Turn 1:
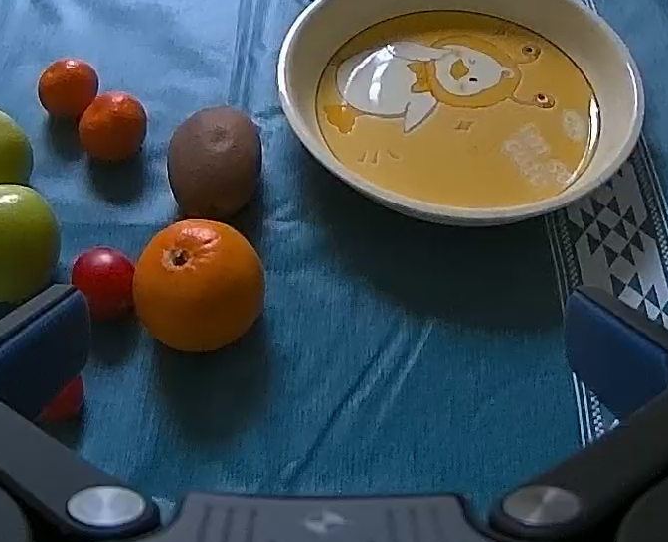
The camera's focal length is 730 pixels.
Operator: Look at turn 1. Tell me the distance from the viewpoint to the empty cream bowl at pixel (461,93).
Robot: Around 0.418 m
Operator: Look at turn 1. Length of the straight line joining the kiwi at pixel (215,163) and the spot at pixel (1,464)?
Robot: Around 0.299 m
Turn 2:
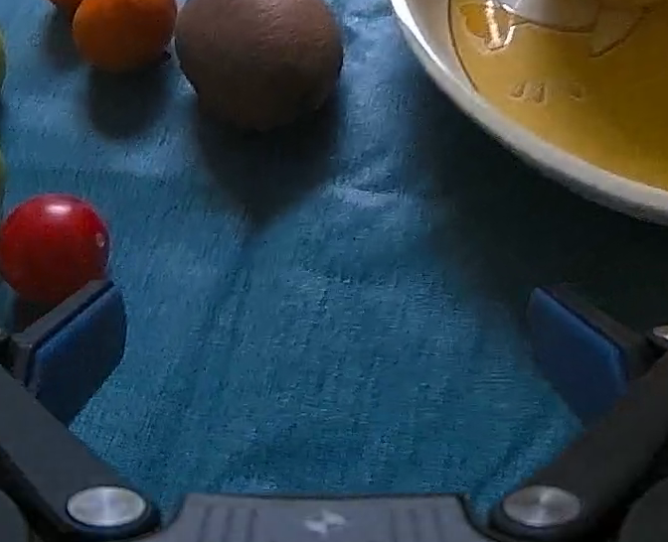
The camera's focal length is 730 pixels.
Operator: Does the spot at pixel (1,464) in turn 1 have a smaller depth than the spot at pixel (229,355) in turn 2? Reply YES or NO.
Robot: YES
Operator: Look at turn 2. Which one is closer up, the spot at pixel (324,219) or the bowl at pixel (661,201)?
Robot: The bowl at pixel (661,201)
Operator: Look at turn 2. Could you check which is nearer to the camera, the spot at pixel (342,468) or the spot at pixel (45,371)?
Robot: The spot at pixel (45,371)
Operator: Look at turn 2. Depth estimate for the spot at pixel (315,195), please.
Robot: Around 0.215 m
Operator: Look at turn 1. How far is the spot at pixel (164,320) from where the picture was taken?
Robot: Around 0.314 m
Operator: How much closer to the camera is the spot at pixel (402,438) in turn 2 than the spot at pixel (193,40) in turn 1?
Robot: 0.276 m
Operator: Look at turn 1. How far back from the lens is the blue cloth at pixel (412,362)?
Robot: Around 0.336 m
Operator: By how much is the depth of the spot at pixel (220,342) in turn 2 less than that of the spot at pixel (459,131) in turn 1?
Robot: 0.206 m
